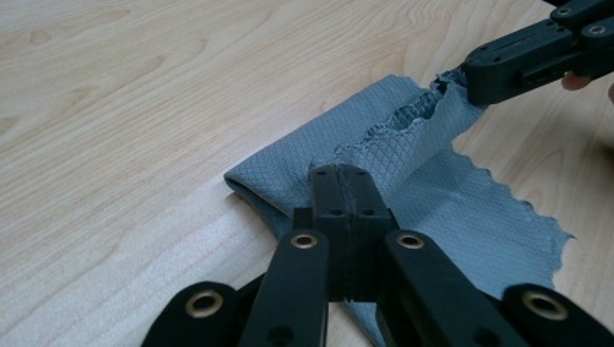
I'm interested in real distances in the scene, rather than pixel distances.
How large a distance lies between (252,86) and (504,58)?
136 mm

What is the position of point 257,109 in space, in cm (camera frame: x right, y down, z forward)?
(-3.0, -3.9, 18.9)

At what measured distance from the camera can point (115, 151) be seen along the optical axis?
6.20 inches

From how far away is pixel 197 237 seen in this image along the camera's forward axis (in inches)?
5.49

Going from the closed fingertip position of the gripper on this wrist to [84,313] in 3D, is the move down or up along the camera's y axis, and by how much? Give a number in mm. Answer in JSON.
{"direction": "down", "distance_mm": 45}

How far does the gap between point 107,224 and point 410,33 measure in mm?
259

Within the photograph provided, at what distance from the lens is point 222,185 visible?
0.156 metres

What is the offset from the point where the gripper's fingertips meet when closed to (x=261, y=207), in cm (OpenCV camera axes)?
(-3.0, 0.8, 3.0)

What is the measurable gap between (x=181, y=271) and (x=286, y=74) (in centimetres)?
14.0

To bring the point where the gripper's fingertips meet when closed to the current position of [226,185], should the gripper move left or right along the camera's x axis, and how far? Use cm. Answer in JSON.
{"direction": "left", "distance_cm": 5.0}

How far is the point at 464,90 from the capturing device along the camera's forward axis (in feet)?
0.468

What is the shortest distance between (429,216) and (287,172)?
7.9 centimetres

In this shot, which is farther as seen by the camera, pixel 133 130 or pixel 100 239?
pixel 133 130

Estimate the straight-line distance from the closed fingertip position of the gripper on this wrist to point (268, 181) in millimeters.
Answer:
38

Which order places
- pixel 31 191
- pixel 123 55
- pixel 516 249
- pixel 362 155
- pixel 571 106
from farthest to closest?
pixel 571 106, pixel 123 55, pixel 516 249, pixel 31 191, pixel 362 155

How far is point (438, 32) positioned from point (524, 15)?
0.420ft

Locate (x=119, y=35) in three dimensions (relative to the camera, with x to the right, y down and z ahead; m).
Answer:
(-0.125, -0.093, 0.208)

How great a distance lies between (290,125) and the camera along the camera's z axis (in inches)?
7.32

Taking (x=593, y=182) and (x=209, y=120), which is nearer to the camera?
(x=209, y=120)

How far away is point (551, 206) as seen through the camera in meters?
0.182

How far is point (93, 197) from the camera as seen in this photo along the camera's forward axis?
0.142 m

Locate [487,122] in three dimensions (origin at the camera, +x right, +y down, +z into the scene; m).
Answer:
(0.124, -0.036, 0.216)

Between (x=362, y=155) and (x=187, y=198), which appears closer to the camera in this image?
(x=362, y=155)

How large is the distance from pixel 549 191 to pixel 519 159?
0.025 meters

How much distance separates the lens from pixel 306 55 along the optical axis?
0.226m

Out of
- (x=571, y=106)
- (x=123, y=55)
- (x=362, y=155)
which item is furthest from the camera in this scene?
(x=571, y=106)

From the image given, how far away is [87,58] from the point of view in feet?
0.627
